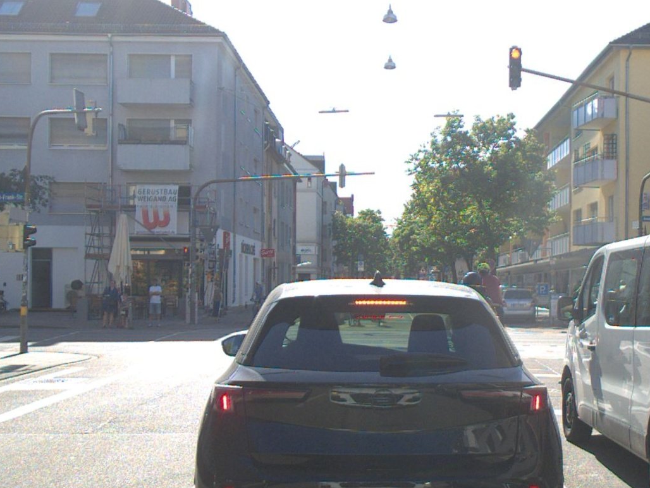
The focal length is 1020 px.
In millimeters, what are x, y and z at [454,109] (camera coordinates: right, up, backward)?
(7195, 7152, -56743)

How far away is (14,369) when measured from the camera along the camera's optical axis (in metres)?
18.8

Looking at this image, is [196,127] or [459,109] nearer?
[196,127]

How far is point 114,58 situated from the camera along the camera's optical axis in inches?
1885

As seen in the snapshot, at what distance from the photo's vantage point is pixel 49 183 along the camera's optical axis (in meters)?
47.9

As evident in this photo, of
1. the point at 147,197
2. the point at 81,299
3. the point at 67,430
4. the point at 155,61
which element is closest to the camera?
the point at 67,430

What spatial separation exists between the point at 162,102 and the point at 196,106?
177 cm

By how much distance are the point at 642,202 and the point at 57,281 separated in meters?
26.5

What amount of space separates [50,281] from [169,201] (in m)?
9.95

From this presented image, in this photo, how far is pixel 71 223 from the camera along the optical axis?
4772 cm

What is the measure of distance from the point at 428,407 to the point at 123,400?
986 cm

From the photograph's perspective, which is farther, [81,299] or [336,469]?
[81,299]

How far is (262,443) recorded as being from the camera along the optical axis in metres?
4.49

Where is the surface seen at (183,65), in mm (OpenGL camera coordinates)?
(-6484, 7811, -47924)

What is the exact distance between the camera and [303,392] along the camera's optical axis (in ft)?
14.8

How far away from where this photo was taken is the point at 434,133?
189 feet

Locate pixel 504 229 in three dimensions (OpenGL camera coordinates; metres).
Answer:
(10.03, 0.79, -56.65)

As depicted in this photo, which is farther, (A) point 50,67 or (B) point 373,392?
(A) point 50,67

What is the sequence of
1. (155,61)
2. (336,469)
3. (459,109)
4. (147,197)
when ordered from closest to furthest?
(336,469) < (147,197) < (155,61) < (459,109)

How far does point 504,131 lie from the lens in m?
56.8

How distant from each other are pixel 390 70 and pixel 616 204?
17581 mm

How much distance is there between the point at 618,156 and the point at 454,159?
10.5 m

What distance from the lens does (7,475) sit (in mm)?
8586
